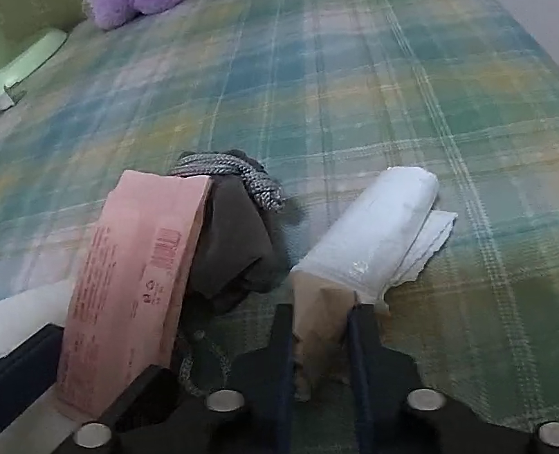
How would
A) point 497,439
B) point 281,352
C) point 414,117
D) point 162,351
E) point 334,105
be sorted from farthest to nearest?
point 334,105
point 414,117
point 162,351
point 281,352
point 497,439

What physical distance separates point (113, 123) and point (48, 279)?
12.9cm

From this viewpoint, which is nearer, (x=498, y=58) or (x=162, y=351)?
(x=162, y=351)

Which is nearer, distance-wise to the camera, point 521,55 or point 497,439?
point 497,439

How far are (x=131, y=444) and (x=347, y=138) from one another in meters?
0.17

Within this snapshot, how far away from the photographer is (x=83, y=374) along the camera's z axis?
12.7 cm

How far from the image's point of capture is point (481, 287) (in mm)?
133

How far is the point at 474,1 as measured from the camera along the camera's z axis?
0.893 feet

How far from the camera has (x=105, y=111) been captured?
299 mm

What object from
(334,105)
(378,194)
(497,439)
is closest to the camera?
(497,439)

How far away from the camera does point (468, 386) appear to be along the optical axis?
0.11 m

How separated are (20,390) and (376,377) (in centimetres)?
11.0

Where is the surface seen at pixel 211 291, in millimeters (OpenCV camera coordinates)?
(-23, 22, 142)

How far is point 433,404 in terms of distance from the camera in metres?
0.07

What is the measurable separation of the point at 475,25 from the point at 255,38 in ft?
0.54

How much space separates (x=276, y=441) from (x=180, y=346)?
8.7cm

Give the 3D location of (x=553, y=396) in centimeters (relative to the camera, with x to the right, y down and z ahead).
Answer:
(8.1, 5.3, 10.2)

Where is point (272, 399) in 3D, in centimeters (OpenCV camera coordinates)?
(-0.2, 3.5, 8.3)

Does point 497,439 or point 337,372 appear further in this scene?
point 337,372

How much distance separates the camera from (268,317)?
15.0cm

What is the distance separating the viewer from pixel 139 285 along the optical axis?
131mm

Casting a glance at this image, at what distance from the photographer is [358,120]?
20.8 cm

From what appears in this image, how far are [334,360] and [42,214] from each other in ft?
0.66
